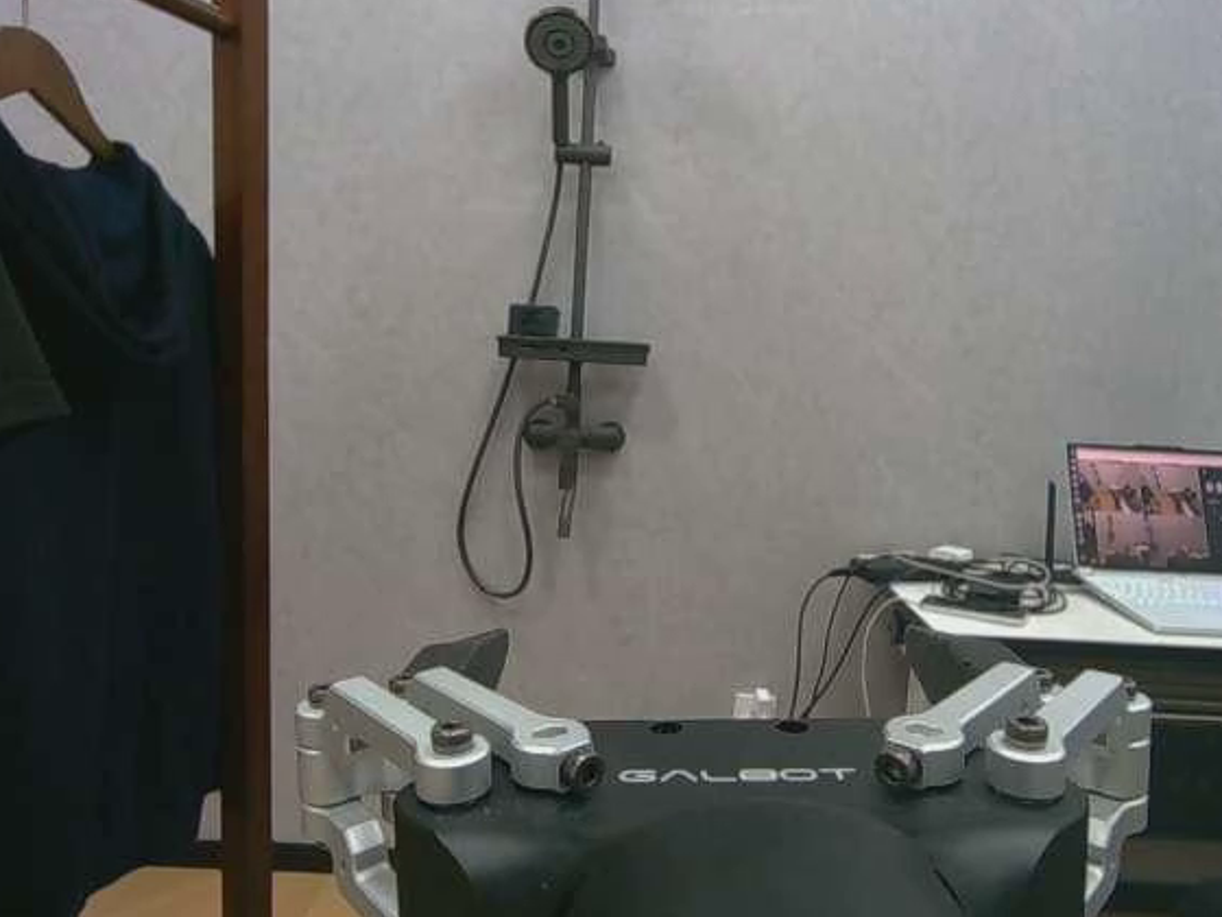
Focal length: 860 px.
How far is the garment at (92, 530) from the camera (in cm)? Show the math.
Physical size ~ 65.3 cm
Edges: (92, 162), (92, 889)
Size in the image = 889 - 162 = 727 px
Depth = focal length * physical size / size in the image = 860 * 65.3 / 727 = 77.2 cm
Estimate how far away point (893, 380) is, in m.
1.707
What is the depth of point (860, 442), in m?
1.717
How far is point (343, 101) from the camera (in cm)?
164.8
